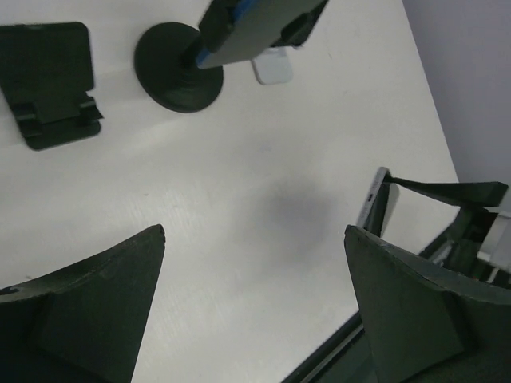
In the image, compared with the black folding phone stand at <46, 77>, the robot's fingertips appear lower.
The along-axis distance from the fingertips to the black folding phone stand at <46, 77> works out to 15.1 cm.
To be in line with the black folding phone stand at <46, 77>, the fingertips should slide 16.9 cm to the left.
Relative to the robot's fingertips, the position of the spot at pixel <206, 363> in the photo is lower.
